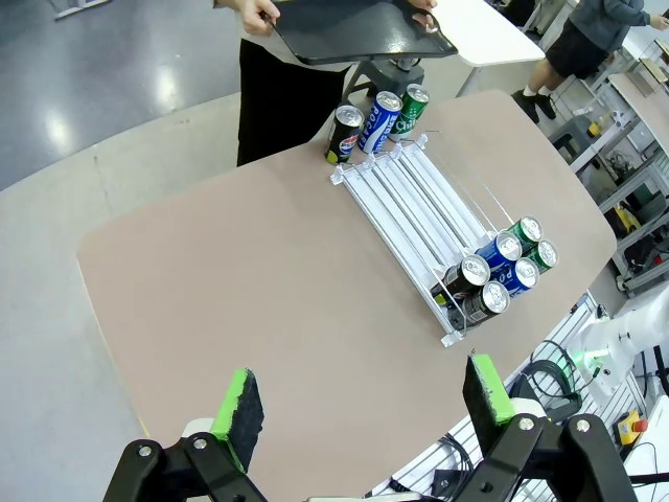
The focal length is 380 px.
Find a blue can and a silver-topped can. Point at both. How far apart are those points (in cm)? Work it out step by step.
Blue can: pixel (503, 250), depth ≈ 56.1 cm
Silver-topped can: pixel (526, 229), depth ≈ 59.0 cm
Difference in the image plane ≈ 7.0 cm
Depth difference = 59.0 − 56.1 = 2.9 cm
Distance = √(difference in the image plane² + depth difference²) = √(7.0² + 2.9²) = 7.6 cm
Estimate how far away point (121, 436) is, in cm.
114.6
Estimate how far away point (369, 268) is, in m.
0.653
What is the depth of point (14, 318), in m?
1.185
